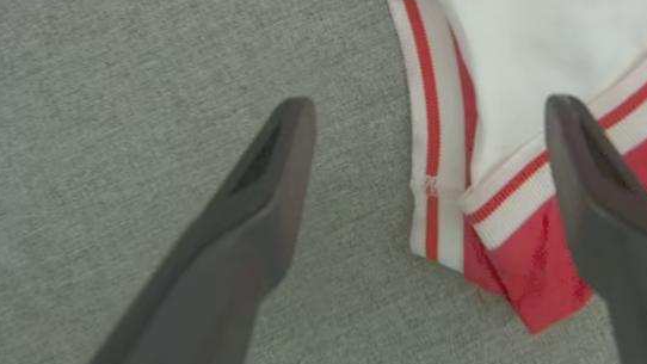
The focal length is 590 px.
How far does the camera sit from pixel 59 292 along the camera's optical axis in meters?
0.194

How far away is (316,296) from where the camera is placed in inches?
7.22

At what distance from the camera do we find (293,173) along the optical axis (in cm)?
9.3

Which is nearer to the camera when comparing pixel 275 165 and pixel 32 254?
pixel 275 165

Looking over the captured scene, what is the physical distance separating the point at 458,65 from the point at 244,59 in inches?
2.52

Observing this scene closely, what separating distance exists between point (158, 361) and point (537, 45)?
0.121 metres

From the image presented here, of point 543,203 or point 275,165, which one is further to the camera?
point 543,203

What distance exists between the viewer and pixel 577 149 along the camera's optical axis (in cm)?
8.8

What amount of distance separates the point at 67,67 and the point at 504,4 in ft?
0.430

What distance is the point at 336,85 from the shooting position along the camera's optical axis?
17.3cm

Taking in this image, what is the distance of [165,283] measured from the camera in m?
0.074

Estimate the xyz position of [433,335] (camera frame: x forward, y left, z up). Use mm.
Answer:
(182, -33, -46)

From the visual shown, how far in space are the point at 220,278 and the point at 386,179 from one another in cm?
10.4

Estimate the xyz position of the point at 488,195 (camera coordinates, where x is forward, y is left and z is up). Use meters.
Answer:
(0.155, -0.044, -0.004)

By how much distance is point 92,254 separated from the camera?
0.625ft

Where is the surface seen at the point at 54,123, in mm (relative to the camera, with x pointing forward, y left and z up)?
(187, 81, 19)

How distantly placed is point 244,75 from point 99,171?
0.052 metres

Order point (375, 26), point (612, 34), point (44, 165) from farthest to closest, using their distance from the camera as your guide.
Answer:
point (44, 165) > point (375, 26) > point (612, 34)

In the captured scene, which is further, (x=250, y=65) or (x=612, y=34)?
(x=250, y=65)

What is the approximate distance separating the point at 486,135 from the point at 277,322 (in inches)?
3.33

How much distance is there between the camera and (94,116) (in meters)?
0.184

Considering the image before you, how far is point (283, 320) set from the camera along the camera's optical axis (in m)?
0.186

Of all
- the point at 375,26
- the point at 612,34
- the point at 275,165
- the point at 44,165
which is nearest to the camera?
the point at 275,165
